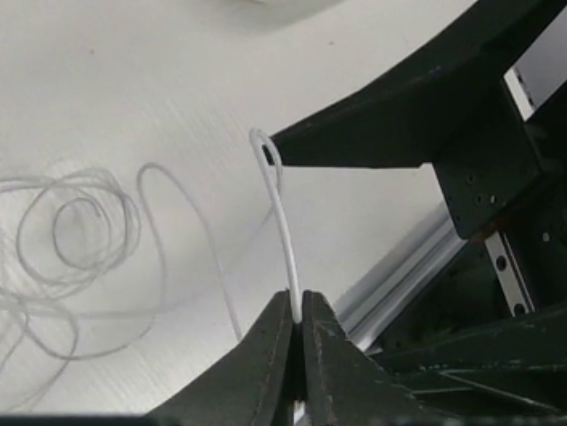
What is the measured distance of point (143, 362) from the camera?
0.430m

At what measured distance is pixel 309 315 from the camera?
4.76 inches

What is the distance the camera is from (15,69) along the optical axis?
411mm

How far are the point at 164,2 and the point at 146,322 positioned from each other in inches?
9.26

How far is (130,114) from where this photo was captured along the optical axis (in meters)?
0.449

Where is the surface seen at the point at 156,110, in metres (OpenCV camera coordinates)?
(-0.091, -0.074, 0.461)

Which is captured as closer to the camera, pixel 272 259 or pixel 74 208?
pixel 74 208

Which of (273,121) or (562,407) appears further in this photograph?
(273,121)

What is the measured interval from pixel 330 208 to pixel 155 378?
20.0 centimetres

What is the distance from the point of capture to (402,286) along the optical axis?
0.559 m

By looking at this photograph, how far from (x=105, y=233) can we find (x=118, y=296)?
0.043 meters

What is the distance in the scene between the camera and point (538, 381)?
0.650 ft

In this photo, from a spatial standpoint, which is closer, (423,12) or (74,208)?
(74,208)

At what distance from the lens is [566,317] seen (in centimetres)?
17.7

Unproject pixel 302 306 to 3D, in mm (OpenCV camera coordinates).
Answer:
(4, 19, 129)

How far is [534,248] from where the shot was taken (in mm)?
234

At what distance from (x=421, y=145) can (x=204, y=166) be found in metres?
0.248
